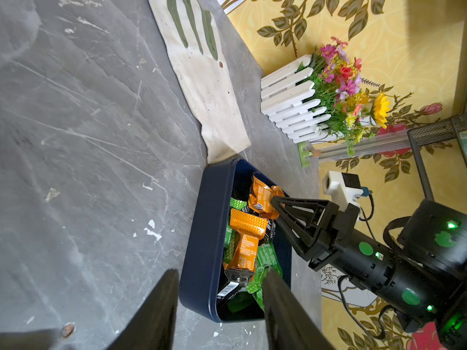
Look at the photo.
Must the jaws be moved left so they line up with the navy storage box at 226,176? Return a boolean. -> false
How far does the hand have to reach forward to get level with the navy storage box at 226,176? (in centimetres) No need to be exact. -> 16 cm
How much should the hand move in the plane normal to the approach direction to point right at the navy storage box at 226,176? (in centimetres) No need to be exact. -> 1 cm right, 3 cm down
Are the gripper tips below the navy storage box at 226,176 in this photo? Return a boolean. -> true
